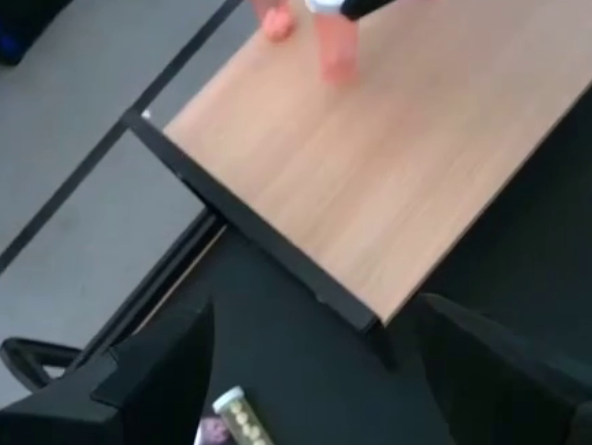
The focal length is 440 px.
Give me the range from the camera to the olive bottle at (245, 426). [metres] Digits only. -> 0.348
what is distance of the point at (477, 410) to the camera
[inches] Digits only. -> 3.1
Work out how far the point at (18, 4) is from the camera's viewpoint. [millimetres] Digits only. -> 1925
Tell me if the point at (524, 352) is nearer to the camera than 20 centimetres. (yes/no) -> yes
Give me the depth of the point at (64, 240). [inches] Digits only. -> 61.4
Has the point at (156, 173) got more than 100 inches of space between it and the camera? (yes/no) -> no
